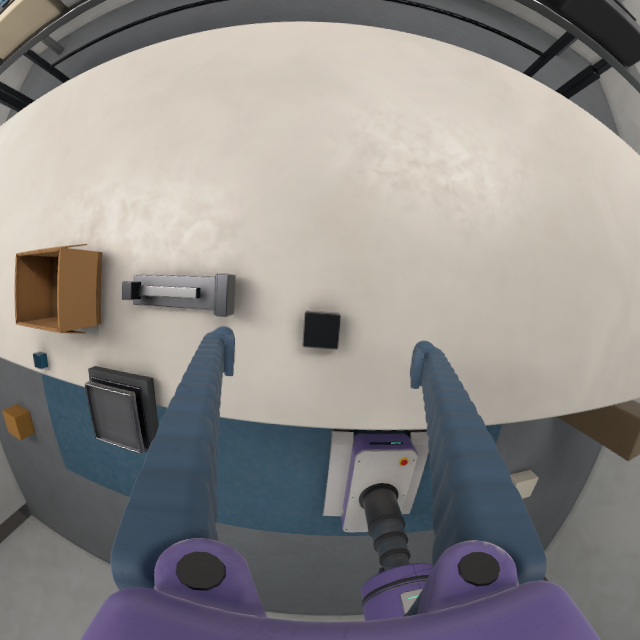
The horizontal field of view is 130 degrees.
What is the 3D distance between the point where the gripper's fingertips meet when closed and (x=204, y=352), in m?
0.135

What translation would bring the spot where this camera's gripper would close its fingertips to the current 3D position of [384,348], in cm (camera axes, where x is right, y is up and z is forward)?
(11.4, -1.4, 20.2)

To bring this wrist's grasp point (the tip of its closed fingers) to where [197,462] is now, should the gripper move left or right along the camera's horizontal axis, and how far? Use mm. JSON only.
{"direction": "left", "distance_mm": 42}

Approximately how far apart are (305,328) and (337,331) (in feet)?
0.176

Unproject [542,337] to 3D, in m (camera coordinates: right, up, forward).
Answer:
(0.508, -0.040, 0.502)

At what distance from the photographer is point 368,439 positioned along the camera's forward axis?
48.12 inches

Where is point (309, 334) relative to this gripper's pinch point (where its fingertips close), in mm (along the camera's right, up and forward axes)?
(-21, 14, 168)

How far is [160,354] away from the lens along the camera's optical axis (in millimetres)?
504

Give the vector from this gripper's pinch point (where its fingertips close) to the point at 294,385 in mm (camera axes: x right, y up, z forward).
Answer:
(-51, -83, 210)

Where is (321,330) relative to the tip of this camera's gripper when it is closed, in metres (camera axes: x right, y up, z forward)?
(-0.001, 0.021, 0.167)

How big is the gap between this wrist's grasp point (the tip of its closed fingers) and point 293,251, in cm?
24.6

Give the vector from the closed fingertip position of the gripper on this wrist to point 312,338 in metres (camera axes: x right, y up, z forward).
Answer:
(-0.017, 0.007, 0.169)

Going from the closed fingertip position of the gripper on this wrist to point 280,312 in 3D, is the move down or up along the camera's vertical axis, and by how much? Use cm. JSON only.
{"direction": "up", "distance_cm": 5.2}

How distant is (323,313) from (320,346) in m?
0.056

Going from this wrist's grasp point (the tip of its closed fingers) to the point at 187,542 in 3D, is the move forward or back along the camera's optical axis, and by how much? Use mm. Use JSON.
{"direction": "back", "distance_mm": 262}

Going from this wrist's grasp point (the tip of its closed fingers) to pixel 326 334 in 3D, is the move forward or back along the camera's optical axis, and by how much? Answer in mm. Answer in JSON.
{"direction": "forward", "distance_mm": 168}

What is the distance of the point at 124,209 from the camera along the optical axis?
0.467m

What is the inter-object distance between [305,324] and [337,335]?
0.185ft

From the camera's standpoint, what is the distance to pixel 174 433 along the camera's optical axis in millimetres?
88

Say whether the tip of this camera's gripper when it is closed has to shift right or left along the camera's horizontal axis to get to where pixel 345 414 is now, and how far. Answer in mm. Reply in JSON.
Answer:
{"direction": "right", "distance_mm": 45}
